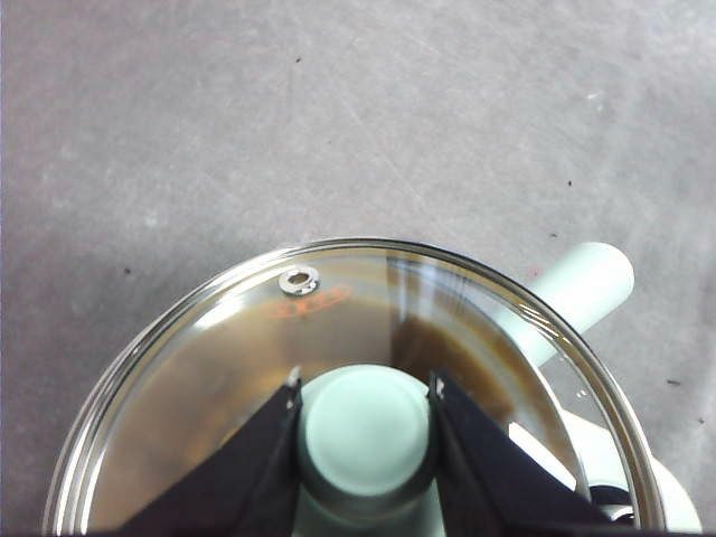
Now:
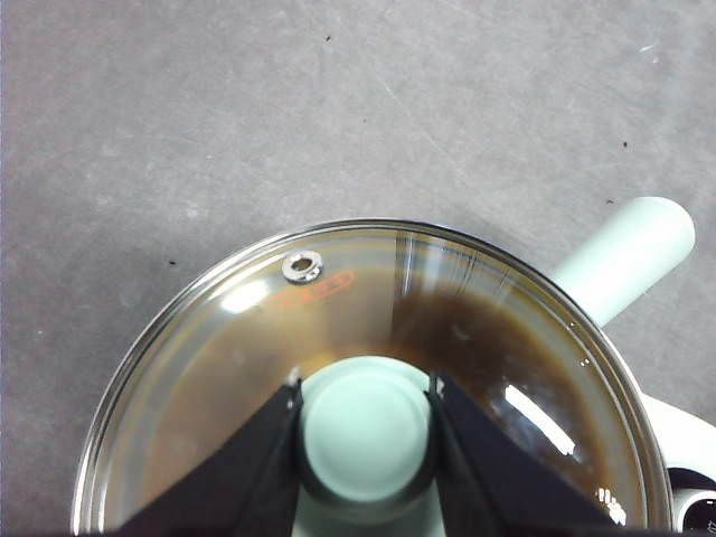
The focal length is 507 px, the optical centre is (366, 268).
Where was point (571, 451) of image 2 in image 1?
hidden
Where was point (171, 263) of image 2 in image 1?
[126, 271]
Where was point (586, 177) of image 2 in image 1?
[534, 211]
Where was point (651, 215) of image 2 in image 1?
[590, 253]
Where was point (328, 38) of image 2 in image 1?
[298, 60]
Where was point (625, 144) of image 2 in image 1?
[570, 183]
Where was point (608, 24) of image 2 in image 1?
[559, 70]
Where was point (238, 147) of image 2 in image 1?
[203, 158]
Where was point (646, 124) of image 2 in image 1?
[589, 166]
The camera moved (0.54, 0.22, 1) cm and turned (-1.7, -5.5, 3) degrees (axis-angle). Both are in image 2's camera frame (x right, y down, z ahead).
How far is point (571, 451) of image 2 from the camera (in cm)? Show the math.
Match in image 1: hidden, so can't triangulate
Estimated depth ≈ 14.9 cm
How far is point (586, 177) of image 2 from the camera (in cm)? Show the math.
Match in image 1: (534, 211)
Lens distortion: small
With the camera's turn undone = (534, 211) rotated by (1.7, 5.5, -3) degrees = (587, 183)
Shift in y = 183 − 177 = 6 px, too small to triangulate
Estimated depth ≈ 35.8 cm
